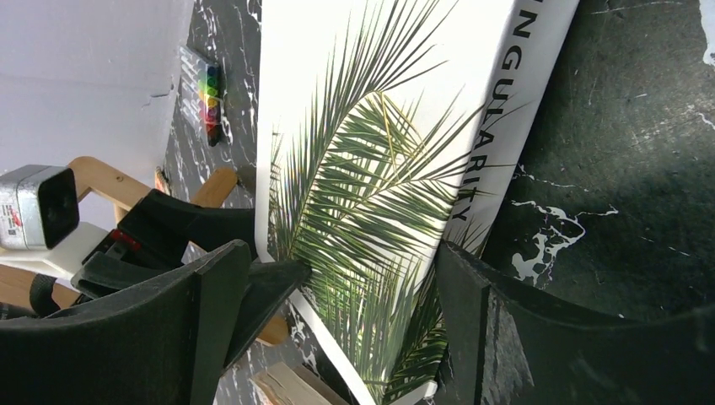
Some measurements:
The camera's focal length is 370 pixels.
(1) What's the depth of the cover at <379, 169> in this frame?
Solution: 15.9 cm
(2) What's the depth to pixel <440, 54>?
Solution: 12.4 cm
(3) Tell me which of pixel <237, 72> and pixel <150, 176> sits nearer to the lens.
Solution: pixel <237, 72>
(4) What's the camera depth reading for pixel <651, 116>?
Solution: 11.3 cm
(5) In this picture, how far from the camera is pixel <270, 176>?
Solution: 25.9 cm
